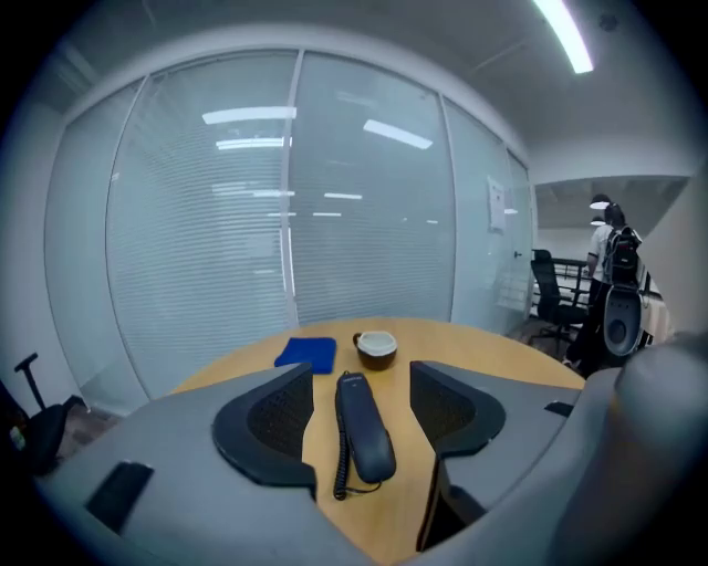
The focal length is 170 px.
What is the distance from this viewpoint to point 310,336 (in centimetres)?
56.9

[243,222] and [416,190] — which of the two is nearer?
[243,222]

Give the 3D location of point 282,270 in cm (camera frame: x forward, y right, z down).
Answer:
(70.3, -31.8, -5.1)

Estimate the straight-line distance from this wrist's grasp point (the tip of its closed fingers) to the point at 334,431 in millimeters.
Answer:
230

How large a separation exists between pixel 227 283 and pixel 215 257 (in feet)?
0.41

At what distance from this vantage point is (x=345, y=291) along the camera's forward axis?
0.82 m

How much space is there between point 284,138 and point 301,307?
80.2 cm

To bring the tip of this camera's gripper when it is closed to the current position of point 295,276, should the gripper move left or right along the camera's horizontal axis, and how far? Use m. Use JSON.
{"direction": "left", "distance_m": 0.273}

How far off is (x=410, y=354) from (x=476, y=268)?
1.15 meters

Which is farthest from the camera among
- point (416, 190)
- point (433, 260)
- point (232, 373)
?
point (433, 260)

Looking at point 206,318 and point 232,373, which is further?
point 206,318

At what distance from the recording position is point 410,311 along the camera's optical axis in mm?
984

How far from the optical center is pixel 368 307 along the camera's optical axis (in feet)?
2.89

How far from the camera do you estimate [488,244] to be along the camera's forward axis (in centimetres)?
120.1

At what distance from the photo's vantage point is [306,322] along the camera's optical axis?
77.3 centimetres

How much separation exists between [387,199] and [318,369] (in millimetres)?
829

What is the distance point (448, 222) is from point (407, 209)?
1.145 ft

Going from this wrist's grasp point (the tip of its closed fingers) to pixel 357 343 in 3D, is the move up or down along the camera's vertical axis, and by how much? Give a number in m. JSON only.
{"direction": "down", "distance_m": 0.102}

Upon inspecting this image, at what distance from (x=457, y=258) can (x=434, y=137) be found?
0.85 m

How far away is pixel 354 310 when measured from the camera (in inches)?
33.54

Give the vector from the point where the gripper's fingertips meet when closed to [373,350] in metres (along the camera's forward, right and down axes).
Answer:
(0.258, 0.035, 0.107)

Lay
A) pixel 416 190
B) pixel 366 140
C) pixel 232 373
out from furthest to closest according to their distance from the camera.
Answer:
pixel 416 190 > pixel 366 140 > pixel 232 373

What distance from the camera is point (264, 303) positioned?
27.35 inches

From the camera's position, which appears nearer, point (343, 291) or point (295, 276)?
point (295, 276)

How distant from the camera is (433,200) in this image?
919mm

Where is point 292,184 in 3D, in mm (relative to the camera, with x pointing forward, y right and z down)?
(653, -275, -434)

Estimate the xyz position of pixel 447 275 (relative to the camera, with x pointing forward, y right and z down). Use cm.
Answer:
(105.7, 63.4, -4.1)
